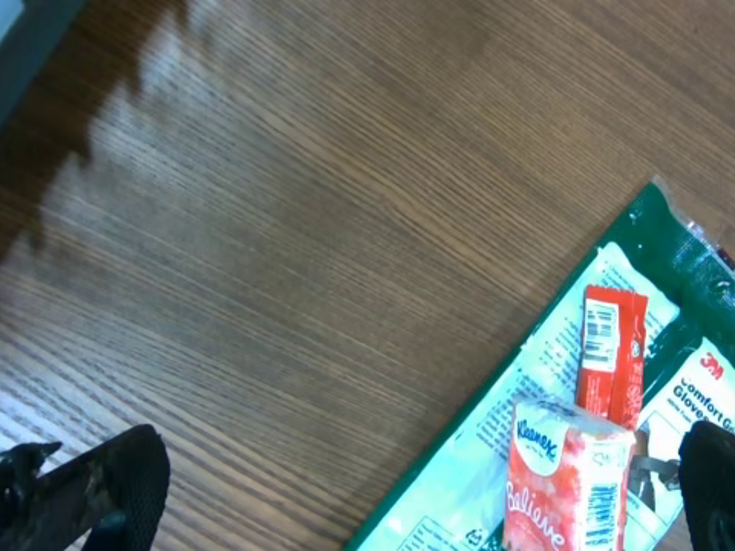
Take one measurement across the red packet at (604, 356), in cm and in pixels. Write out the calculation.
True span ≈ 2.9 cm
Opposite edges: (581, 355), (642, 360)
Span in the image = √((642 - 581)² + (360 - 355)²) = 61 px
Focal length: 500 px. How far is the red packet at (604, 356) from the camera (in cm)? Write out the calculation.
Distance from the camera = focal length · true span / span in the image = 500 · 2.9 / 61 = 23.8 cm
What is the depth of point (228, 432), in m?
0.219
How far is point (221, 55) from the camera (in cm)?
21.4
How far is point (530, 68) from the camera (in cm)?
24.4
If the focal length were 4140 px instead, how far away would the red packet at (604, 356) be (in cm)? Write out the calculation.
Distance from the camera = focal length · true span / span in the image = 4140 · 2.9 / 61 = 196.8 cm
